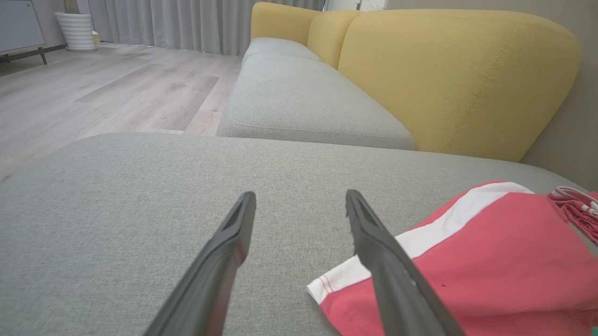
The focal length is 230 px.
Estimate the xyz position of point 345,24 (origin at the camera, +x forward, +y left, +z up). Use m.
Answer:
(1.446, -0.299, 0.987)

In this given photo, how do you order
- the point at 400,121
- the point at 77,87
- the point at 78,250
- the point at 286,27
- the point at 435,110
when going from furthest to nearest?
the point at 286,27 → the point at 77,87 → the point at 400,121 → the point at 435,110 → the point at 78,250

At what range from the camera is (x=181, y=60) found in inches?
101.78

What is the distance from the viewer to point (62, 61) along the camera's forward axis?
1980 mm

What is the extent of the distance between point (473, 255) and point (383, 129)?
1.631ft

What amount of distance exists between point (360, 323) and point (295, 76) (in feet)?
2.888

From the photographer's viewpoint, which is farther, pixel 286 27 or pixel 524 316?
pixel 286 27

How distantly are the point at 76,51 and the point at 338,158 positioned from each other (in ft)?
11.313

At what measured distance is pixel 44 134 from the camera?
990 mm

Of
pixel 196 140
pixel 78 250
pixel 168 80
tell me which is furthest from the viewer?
pixel 168 80

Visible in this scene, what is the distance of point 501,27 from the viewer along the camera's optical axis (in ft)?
1.641

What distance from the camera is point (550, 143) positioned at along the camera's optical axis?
0.614 meters

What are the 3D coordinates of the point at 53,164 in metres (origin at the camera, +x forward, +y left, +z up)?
(0.296, 0.336, 0.018)

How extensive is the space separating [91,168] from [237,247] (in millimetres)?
330

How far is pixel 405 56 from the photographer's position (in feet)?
2.609

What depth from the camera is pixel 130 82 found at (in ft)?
5.650

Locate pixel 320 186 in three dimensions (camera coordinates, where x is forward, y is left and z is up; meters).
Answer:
(0.304, -0.028, -0.012)

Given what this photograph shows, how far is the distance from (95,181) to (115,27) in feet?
13.082

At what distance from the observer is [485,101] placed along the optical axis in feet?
1.785

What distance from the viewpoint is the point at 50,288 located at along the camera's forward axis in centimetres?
16.5

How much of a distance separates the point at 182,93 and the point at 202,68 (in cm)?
91.0

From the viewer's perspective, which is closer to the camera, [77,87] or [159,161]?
[159,161]

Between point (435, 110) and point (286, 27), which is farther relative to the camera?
point (286, 27)
